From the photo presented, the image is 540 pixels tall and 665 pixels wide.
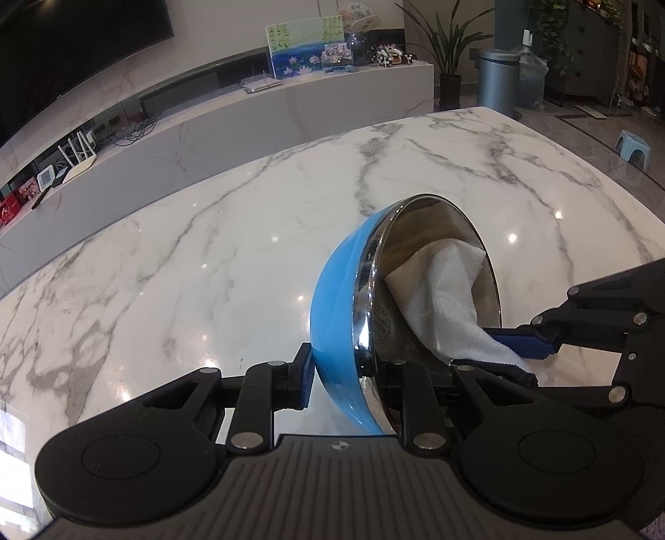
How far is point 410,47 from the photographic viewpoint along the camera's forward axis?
1388mm

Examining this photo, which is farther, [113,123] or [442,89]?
[442,89]

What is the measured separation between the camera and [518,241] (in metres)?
0.272

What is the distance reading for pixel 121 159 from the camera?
1.023 meters

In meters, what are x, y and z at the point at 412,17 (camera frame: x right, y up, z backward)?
(0.409, 1.426, -1.219)

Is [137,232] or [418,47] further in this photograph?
[418,47]

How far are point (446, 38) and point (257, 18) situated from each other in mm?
990

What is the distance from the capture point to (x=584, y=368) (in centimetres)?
17.7

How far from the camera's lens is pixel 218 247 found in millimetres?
314

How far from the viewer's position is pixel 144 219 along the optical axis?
1.255ft

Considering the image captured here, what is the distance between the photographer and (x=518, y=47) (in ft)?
4.600

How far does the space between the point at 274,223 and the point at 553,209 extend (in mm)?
329

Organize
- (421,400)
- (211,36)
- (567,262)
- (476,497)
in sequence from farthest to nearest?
(211,36) > (567,262) > (421,400) > (476,497)

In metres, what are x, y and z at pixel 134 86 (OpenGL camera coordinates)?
(-0.959, 0.897, -1.013)

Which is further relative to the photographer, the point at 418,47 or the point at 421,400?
the point at 418,47

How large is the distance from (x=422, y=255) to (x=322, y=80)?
133.5 centimetres

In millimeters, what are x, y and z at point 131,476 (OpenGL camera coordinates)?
(-40, -39, -41)

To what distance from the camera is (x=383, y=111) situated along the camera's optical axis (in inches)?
54.61

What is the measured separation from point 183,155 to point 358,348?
1379 mm

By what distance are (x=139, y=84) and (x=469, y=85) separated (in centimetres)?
193.3

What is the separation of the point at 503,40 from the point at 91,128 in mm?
2572

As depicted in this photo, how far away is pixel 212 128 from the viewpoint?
1.141m

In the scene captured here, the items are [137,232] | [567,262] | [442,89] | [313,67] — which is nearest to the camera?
[567,262]
